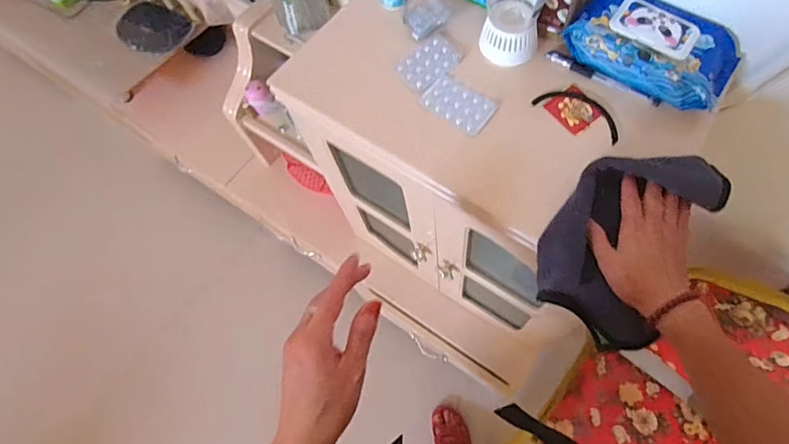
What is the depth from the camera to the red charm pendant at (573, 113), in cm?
55.2
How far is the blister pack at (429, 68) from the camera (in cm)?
58.0
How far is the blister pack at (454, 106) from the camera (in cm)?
55.3
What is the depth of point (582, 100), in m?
0.545
